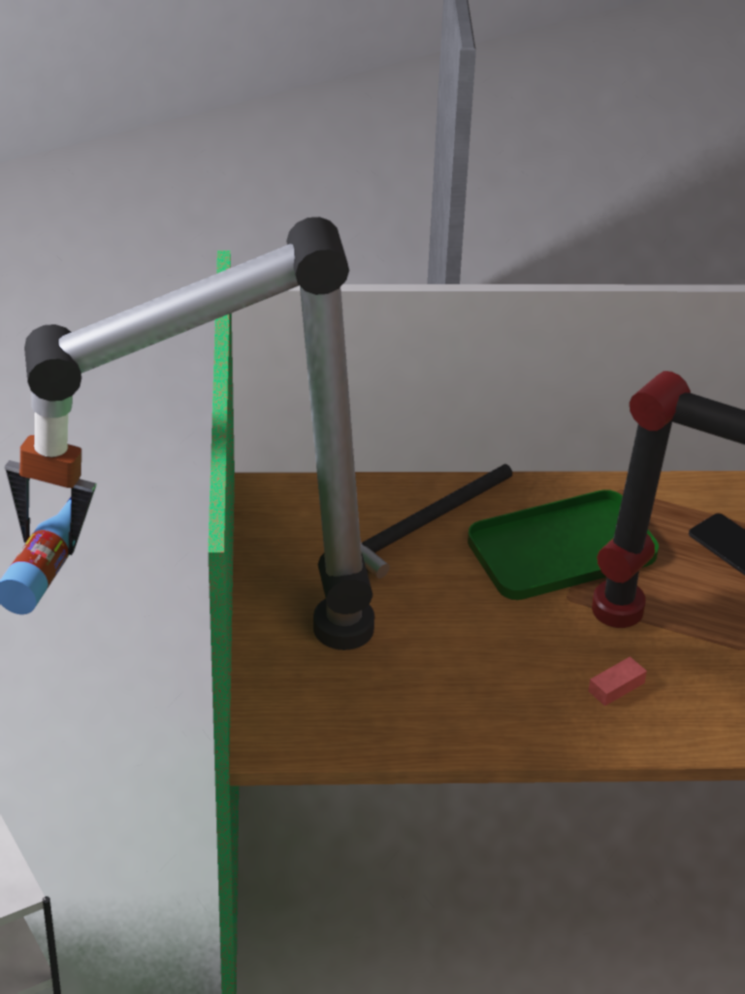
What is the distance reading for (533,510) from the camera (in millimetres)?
3280

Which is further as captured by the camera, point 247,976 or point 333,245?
point 247,976

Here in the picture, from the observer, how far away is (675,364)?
11.948ft

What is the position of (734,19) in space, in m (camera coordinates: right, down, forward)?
(1.047, -1.378, 5.942)

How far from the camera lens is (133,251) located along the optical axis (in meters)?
4.96

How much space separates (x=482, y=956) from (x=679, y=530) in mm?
790

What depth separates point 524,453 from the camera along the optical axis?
3763mm

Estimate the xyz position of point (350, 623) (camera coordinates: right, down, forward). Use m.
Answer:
(-0.032, 0.187, 3.043)

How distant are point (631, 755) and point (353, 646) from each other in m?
0.44

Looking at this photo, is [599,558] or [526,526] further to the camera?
[526,526]

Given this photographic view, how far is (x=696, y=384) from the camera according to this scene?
3.67 metres

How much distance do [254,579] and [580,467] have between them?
2.826 feet

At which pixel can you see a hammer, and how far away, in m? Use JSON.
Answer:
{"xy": [427, 516], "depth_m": 3.255}

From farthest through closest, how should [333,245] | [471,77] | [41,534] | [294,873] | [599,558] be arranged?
1. [471,77]
2. [294,873]
3. [599,558]
4. [41,534]
5. [333,245]

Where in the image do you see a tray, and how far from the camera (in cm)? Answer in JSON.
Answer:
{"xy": [547, 544], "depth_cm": 324.1}

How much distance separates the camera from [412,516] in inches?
127.84

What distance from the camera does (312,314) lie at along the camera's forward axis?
266.7cm

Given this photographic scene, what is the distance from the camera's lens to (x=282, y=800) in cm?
367.3

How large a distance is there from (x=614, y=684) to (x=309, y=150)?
267.5 cm
